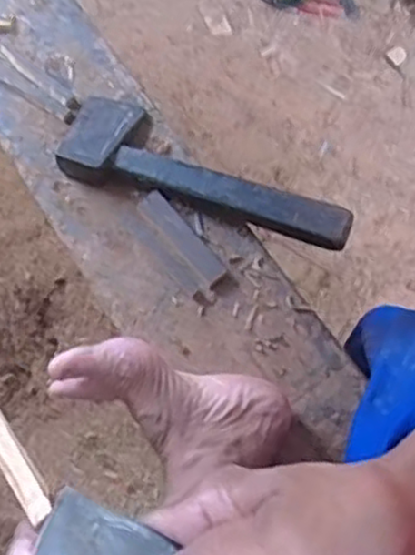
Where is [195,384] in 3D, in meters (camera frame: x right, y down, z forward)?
(-0.011, 0.094, 0.649)

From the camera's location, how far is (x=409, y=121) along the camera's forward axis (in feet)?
5.04

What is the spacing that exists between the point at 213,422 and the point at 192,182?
25.5cm

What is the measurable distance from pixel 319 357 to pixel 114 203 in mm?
276

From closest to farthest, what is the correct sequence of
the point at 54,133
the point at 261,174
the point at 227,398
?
the point at 227,398
the point at 54,133
the point at 261,174

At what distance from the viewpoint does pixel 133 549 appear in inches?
12.66

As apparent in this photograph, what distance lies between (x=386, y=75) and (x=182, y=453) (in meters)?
1.21

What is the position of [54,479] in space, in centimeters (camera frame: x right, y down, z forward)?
(-21.7, 28.2, 103.5)

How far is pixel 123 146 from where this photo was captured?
2.511ft

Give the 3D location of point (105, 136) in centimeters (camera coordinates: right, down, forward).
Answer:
(-11.6, -16.0, 77.7)

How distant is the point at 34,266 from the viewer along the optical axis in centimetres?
123.1

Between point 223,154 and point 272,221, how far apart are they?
81.1 cm

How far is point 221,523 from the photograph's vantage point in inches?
12.29

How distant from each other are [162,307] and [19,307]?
1.767ft

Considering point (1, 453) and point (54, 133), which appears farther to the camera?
point (54, 133)

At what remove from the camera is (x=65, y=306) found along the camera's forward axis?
3.987 feet

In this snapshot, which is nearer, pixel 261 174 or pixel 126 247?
pixel 126 247

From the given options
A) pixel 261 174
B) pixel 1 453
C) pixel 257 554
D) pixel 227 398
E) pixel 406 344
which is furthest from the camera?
pixel 261 174

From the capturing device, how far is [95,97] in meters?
0.82

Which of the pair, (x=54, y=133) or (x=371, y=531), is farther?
(x=54, y=133)

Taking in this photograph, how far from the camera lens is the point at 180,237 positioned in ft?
2.47

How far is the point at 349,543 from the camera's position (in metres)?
0.29

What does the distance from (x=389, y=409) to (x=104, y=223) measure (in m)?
0.35
